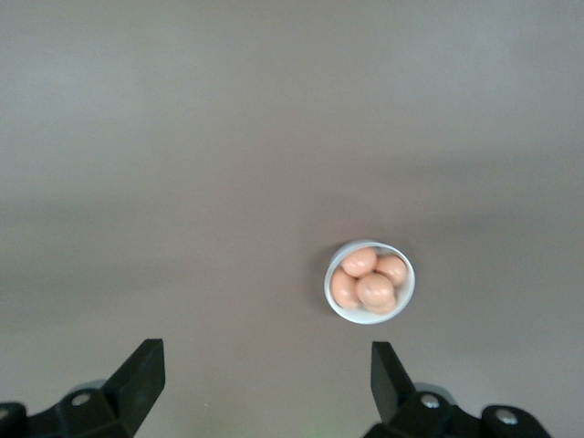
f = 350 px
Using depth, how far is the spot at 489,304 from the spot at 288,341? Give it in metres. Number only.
0.314
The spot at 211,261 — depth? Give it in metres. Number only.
0.496
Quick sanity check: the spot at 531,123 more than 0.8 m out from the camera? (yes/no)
No
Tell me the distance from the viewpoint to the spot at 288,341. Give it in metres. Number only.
0.541
